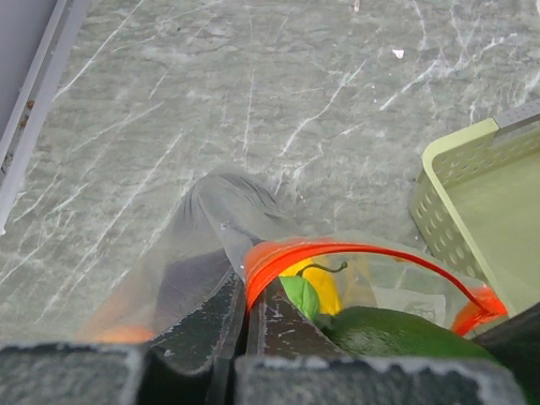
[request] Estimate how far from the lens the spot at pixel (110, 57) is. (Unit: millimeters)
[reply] 459 millimetres
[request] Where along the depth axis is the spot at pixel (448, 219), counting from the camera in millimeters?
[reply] 309 millimetres
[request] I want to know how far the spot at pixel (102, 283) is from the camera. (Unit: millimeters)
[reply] 372 millimetres
